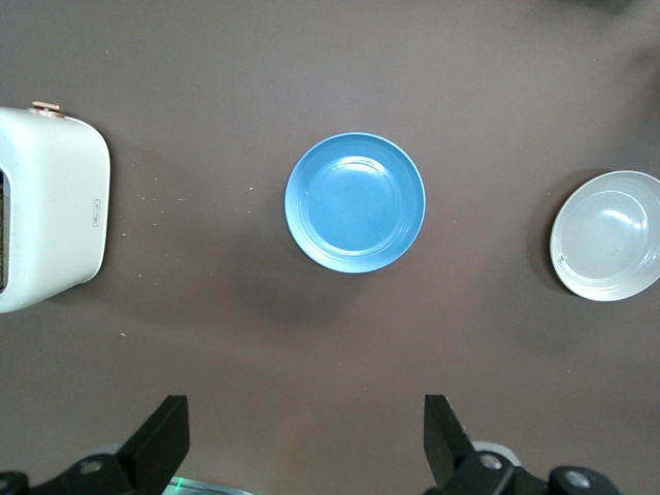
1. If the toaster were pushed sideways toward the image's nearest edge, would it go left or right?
Left.
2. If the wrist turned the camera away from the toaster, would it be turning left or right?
Right.
